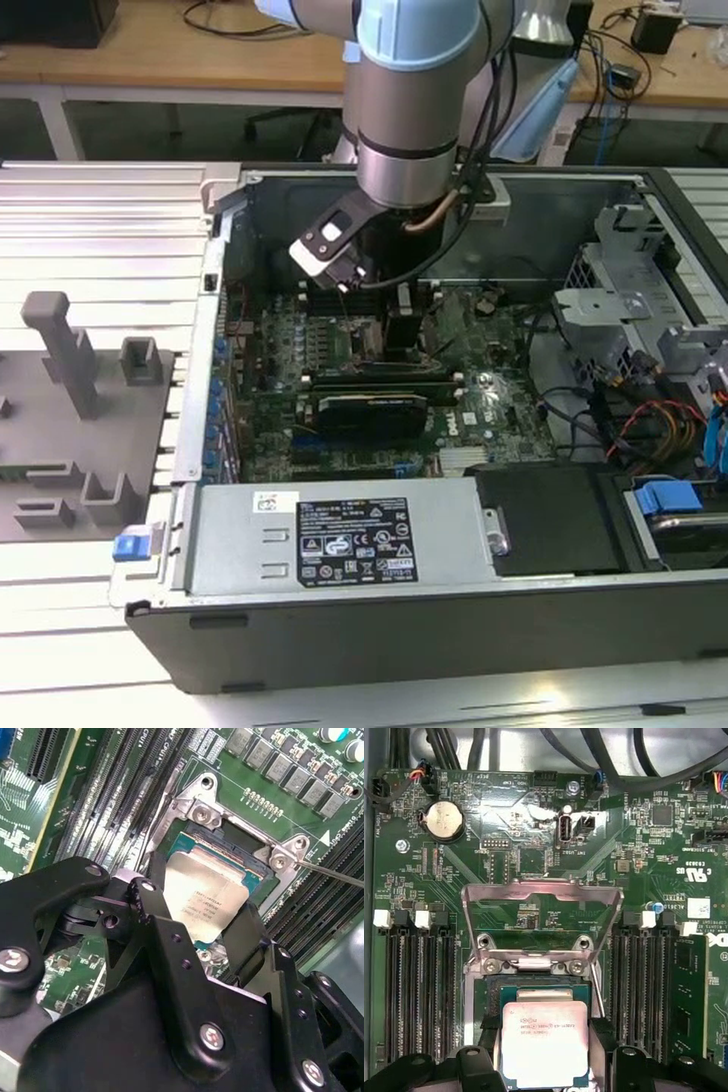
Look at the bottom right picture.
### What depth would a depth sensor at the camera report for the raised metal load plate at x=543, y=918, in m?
~0.170 m

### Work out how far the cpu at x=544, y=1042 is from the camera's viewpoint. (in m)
~0.142 m

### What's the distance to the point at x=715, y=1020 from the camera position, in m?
~0.178 m

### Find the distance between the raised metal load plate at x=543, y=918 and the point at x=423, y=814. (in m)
~0.086 m

